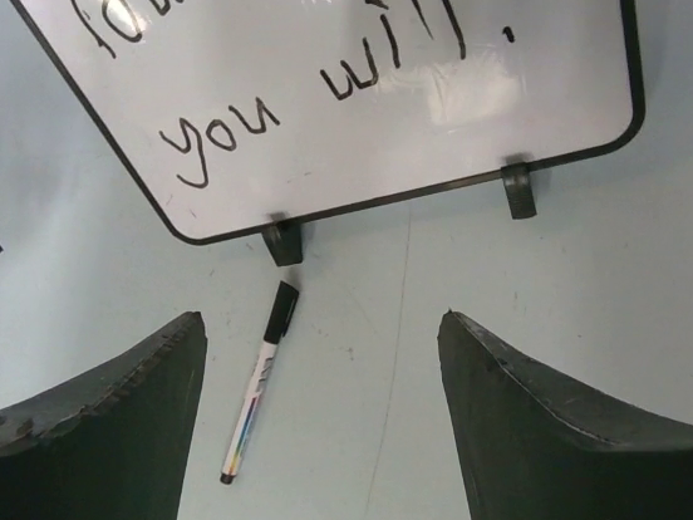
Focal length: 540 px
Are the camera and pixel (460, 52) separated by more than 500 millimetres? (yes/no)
no
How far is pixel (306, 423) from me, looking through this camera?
About 351 millimetres.
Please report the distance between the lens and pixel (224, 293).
The camera is 394 millimetres from pixel (224, 293).
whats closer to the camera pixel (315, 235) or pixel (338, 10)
That's pixel (338, 10).
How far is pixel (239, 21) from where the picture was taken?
I'd say 274 millimetres.
